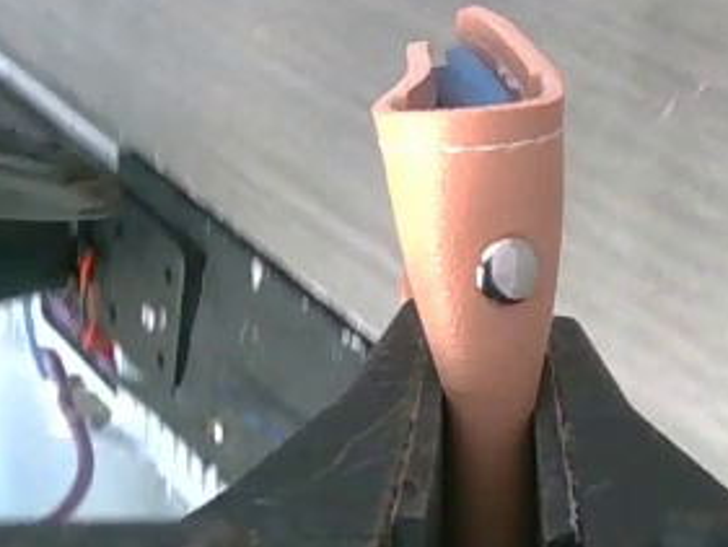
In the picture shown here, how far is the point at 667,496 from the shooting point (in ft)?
0.268

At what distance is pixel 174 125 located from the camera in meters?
0.445

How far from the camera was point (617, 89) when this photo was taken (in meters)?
0.272

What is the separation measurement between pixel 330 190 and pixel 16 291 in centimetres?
17.5

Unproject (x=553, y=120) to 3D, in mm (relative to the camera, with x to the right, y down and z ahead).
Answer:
(18, -14, 104)

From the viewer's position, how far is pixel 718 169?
253mm

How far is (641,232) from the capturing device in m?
0.276

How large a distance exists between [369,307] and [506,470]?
0.264 meters

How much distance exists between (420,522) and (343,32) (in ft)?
0.949

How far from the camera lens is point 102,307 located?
50.9 cm

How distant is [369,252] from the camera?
365 mm

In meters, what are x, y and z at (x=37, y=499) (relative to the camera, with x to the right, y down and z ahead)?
(-0.170, 0.119, 0.634)

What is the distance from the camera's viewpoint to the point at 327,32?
35.9cm

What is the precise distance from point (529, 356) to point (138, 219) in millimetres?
373

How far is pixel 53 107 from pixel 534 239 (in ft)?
1.488

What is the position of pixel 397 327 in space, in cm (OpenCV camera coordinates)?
(0.4, 0.6, 13.0)

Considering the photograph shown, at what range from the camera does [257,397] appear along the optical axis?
43.5 centimetres
